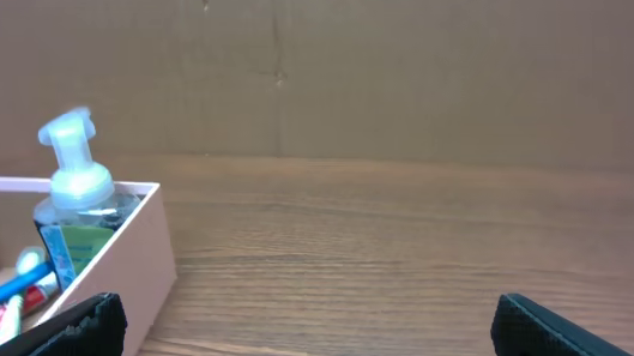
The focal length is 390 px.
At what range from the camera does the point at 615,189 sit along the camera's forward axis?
0.552 meters

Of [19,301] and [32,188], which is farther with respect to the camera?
[32,188]

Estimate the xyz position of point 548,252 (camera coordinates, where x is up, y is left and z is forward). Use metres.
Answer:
(-0.079, -0.247, 0.422)

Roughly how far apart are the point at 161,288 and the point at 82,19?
45.1 cm

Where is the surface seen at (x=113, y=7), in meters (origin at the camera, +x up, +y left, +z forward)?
(0.247, 0.296, 0.549)

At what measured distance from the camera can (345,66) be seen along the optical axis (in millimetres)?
566

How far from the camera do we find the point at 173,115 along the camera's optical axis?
24.38 inches

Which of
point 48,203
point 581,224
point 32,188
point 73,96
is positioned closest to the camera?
point 48,203

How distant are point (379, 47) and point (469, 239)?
0.288 m

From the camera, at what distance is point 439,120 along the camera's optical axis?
1.948 feet

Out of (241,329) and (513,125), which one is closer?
(241,329)

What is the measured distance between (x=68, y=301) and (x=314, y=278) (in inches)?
8.48

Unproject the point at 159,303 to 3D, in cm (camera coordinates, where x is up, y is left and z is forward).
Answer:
(-11.0, 13.8, 33.6)

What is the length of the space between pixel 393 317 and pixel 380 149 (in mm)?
330

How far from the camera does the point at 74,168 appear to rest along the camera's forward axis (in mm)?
275

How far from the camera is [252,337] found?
31.4 cm

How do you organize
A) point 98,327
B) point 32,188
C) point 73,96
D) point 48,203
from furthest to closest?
point 73,96 → point 32,188 → point 48,203 → point 98,327

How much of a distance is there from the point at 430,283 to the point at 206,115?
423 mm

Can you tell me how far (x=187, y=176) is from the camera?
0.570m

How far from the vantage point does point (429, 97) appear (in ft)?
1.898

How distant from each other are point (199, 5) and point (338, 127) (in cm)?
26.8

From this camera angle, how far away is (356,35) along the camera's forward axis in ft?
1.788

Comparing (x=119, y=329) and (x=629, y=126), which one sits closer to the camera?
(x=119, y=329)
